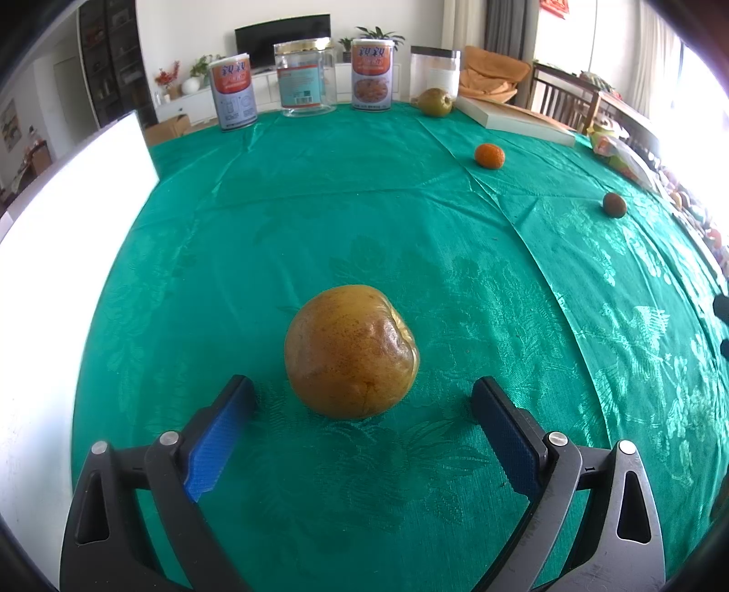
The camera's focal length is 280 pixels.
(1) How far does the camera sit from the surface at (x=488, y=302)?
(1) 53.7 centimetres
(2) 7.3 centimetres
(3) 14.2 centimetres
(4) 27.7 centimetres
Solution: 3
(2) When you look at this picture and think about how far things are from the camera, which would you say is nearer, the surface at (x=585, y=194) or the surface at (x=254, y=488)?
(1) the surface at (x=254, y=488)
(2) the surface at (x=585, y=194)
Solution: 1
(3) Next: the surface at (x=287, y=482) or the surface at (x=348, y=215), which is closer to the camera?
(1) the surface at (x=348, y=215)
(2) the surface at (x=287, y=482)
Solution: 2
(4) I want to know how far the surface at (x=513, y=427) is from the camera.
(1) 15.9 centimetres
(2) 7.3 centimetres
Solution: 2
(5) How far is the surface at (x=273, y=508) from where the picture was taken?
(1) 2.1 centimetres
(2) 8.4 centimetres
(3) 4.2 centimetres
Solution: 2
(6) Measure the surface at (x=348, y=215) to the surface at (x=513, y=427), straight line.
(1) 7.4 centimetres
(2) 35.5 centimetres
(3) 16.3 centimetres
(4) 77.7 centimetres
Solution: 3
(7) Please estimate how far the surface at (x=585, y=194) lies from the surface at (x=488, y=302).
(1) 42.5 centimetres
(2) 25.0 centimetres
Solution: 2
